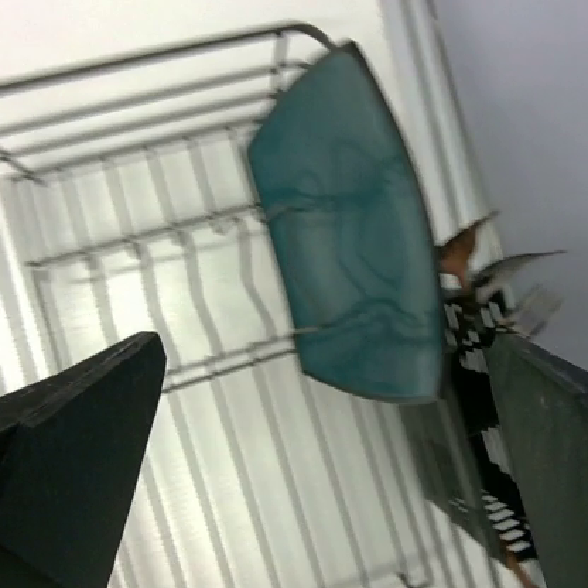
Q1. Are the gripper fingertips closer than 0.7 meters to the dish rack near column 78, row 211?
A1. Yes

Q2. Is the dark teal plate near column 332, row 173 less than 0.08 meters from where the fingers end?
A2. No

